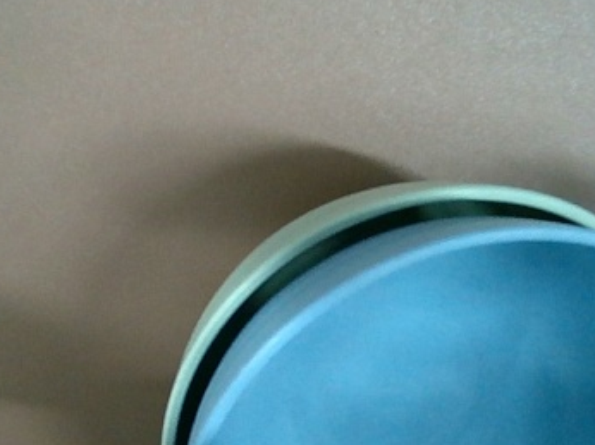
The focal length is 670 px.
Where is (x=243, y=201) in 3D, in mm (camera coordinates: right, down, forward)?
(-16, -6, 193)

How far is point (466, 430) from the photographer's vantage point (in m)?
0.194

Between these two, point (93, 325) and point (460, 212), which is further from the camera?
point (93, 325)

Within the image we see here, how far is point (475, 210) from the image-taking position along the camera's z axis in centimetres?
17.2

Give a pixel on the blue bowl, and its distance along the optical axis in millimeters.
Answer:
[485,440], 193 millimeters

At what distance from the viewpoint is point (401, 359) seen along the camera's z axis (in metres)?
0.186

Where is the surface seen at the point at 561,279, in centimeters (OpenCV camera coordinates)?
(6.3, 1.4, 16.5)

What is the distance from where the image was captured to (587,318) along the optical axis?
0.556ft

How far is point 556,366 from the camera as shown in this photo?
0.182 m

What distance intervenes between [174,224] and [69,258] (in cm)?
3.2

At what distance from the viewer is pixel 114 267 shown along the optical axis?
0.628 ft

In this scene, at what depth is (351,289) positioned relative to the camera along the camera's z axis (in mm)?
125

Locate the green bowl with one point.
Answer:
[265,291]

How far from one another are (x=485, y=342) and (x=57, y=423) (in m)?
0.132

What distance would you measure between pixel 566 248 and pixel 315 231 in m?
0.055

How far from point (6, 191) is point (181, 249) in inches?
2.04

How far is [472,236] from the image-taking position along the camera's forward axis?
0.420 feet

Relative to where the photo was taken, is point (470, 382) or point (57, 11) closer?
point (57, 11)
